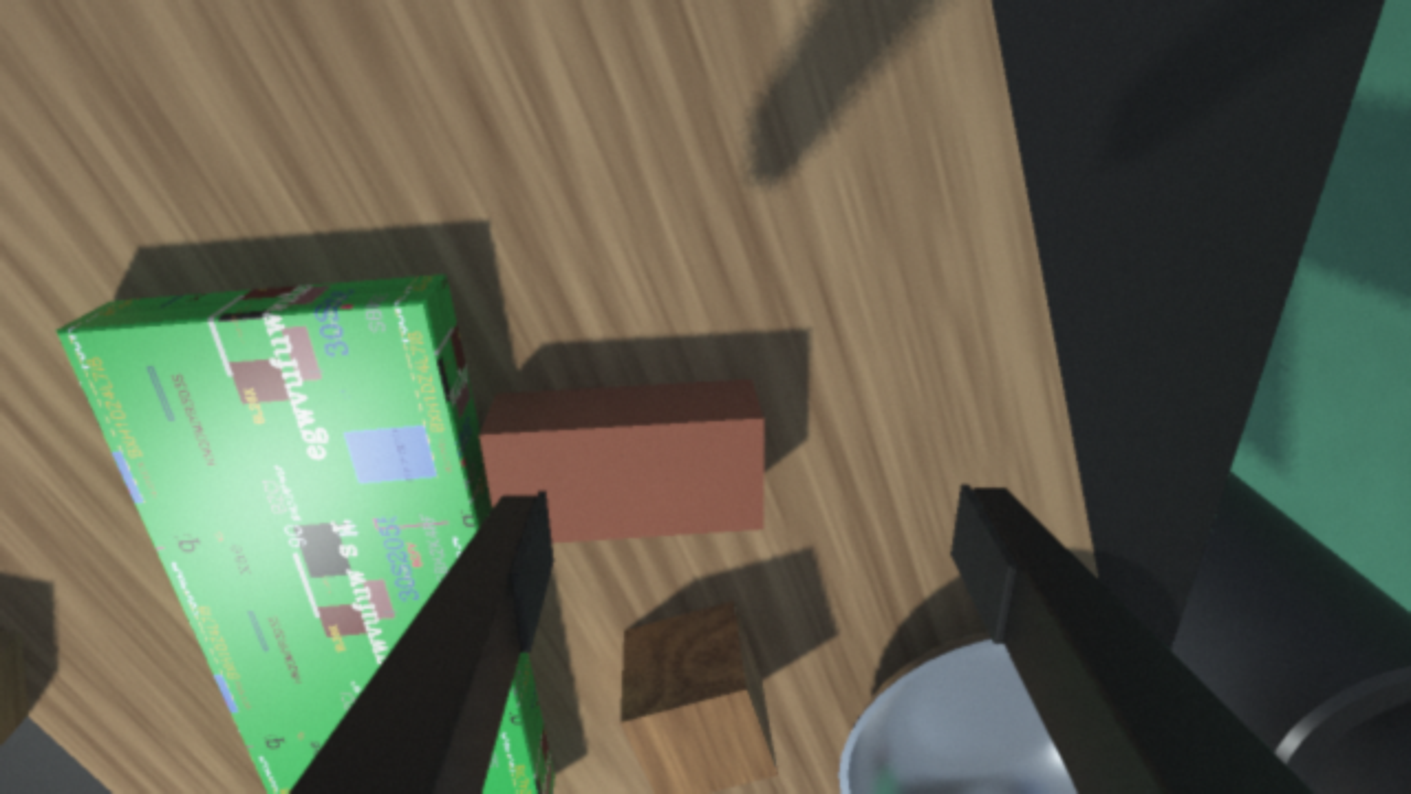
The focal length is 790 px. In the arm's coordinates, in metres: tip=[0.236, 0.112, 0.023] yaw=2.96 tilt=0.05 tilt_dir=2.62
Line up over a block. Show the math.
Block: pixel (631, 457)
Where the gripper would land: (717, 350)
Gap right in the picture ≈ -0.025 m
Gap up in the picture ≈ -0.019 m
Picture right, in the arm's axes = (cos(yaw), sin(yaw)) = (cos(2.96), sin(2.96)) = (-0.984, 0.181)
Picture up, in the arm's axes = (-sin(yaw), cos(yaw)) = (-0.181, -0.984)
Move = gap right · picture right + gap up · picture up = -0.025 · (-0.984, 0.181) + (-0.019) · (-0.181, -0.984) = (0.028, 0.014) m
Goal = tip + move = (0.236, 0.112) + (0.028, 0.014) = (0.264, 0.126) m
Distance to move = √(0.028² + 0.014²) = 0.031 m
Lined up before the move (within 0.02 m)? 0.031 ≥ 0.02, so no
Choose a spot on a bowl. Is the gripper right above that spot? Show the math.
Bowl: pixel (953, 728)
Where the gripper would land: (717, 350)
Gap right in the picture ≈ 0.088 m
Gap up in the picture ≈ -0.155 m
Picture right, in the arm's axes = (cos(yaw), sin(yaw)) = (cos(2.96), sin(2.96)) = (-0.984, 0.181)
Picture up, in the arm's axes = (-sin(yaw), cos(yaw)) = (-0.181, -0.984)
Move = gap right · picture right + gap up · picture up = 0.088 · (-0.984, 0.181) + (-0.155) · (-0.181, -0.984) = (-0.059, 0.168) m
Goal = tip + move = (0.236, 0.112) + (-0.059, 0.168) = (0.177, 0.280) m
Distance to move = √((-0.059)² + 0.168²) = 0.178 m
Lined up (within 0.02 m)? 0.178 ≥ 0.02, so no
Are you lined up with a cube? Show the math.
Cube: pixel (695, 704)
Where the gripper would land: (717, 350)
Gap right in the picture ≈ -0.010 m
Gap up in the picture ≈ -0.096 m
Picture right, in the arm's axes = (cos(yaw), sin(yaw)) = (cos(2.96), sin(2.96)) = (-0.984, 0.181)
Picture up, in the arm's axes = (-sin(yaw), cos(yaw)) = (-0.181, -0.984)
Move = gap right · picture right + gap up · picture up = -0.010 · (-0.984, 0.181) + (-0.096) · (-0.181, -0.984) = (0.027, 0.093) m
Goal = tip + move = (0.236, 0.112) + (0.027, 0.093) = (0.263, 0.205) m
Distance to move = √(0.027² + 0.093²) = 0.097 m
Lined up (within 0.02 m)? 0.097 ≥ 0.02, so no
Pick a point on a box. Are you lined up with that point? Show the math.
Box: pixel (300, 490)
Where the gripper would land: (717, 350)
Gap right in the picture ≈ -0.114 m
Gap up in the picture ≈ -0.026 m
Picture right, in the arm's axes = (cos(yaw), sin(yaw)) = (cos(2.96), sin(2.96)) = (-0.984, 0.181)
Picture up, in the arm's axes = (-sin(yaw), cos(yaw)) = (-0.181, -0.984)
Move = gap right · picture right + gap up · picture up = -0.114 · (-0.984, 0.181) + (-0.026) · (-0.181, -0.984) = (0.117, 0.005) m
Goal = tip + move = (0.236, 0.112) + (0.117, 0.005) = (0.353, 0.117) m
Distance to move = √(0.117² + 0.005²) = 0.117 m
Lined up (within 0.02 m)? 0.117 ≥ 0.02, so no
